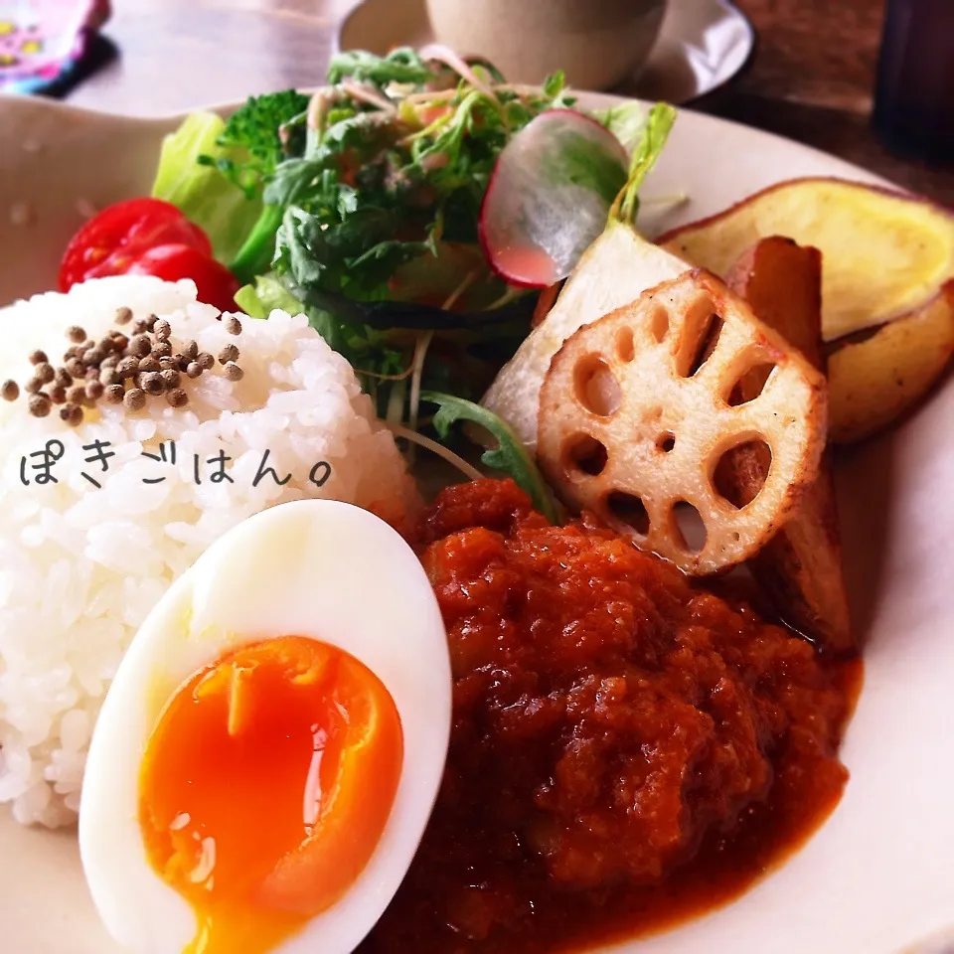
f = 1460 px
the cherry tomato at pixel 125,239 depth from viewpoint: 324 mm
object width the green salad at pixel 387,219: 85 mm
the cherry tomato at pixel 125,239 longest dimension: 30 mm
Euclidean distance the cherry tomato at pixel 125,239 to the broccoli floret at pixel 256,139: 38 mm
